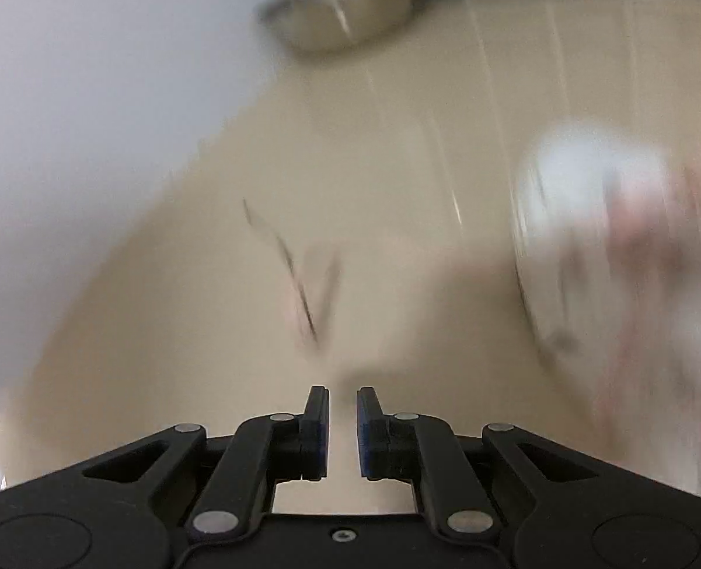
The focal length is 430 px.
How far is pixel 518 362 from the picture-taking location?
19.4cm

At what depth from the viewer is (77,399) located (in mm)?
301

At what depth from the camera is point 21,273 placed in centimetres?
34.1

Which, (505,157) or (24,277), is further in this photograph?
(24,277)

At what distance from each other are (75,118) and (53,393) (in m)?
0.280

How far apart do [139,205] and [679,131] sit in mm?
533

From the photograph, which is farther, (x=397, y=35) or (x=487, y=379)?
(x=397, y=35)

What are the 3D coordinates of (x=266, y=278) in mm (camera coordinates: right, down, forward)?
(-59, -4, 302)

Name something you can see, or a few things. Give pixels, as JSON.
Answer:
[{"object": "lace", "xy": [298, 290]}, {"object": "shoe", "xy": [613, 237]}]

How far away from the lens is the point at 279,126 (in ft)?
1.528

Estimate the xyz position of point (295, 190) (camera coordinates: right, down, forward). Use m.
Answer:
(-0.047, -0.080, 0.363)

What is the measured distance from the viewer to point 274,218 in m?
0.347

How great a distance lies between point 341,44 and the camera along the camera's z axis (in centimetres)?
51.8

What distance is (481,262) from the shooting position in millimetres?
240

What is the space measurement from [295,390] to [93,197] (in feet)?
1.101

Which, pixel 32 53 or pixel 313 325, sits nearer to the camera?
pixel 313 325

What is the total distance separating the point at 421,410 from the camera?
19.7cm

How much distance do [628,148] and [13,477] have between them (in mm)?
565
